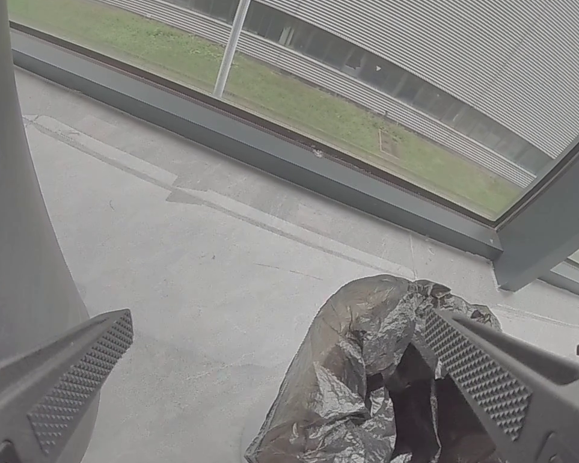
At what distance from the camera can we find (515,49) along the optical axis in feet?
1.34

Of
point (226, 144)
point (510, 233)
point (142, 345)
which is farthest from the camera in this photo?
point (510, 233)

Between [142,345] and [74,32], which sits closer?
[142,345]

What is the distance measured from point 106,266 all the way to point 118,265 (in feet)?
0.05

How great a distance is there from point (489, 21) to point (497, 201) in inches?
16.95

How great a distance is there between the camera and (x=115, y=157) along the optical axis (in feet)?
1.58

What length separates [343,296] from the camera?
222mm

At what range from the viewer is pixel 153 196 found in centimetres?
47.5

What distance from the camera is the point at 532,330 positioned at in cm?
64.7

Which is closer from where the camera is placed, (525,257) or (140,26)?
(140,26)

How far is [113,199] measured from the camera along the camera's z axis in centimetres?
44.4

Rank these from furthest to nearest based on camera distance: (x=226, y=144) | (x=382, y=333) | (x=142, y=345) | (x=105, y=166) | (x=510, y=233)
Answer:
(x=510, y=233)
(x=226, y=144)
(x=105, y=166)
(x=142, y=345)
(x=382, y=333)

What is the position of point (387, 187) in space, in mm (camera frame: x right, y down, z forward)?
(210, -89, 652)

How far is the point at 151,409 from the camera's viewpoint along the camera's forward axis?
0.33m

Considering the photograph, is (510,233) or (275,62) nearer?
(275,62)

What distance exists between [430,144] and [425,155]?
0.101ft

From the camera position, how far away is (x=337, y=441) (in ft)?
0.55

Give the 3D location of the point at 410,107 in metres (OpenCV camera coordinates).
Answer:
(0.230, -0.223, 0.532)

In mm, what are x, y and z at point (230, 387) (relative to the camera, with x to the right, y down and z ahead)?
(-70, 196, 379)

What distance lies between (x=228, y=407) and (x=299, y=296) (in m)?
0.19

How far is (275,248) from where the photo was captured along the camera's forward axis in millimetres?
517

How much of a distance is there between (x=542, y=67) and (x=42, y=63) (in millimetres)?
974

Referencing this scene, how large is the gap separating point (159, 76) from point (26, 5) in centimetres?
38.2
